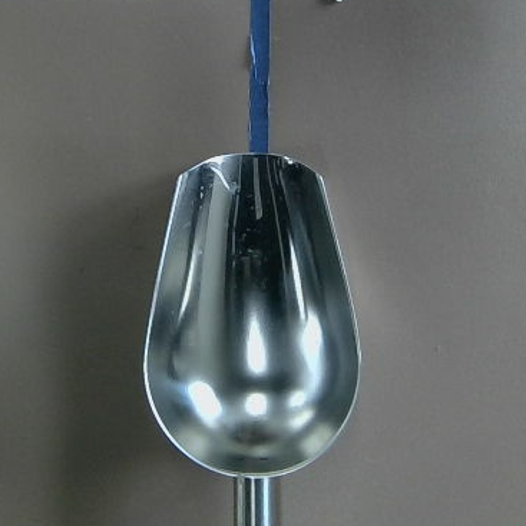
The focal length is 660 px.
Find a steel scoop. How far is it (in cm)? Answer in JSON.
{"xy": [252, 327], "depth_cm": 31.4}
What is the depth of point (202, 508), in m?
0.34
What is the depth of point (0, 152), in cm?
35.5
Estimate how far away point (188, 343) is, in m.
0.31
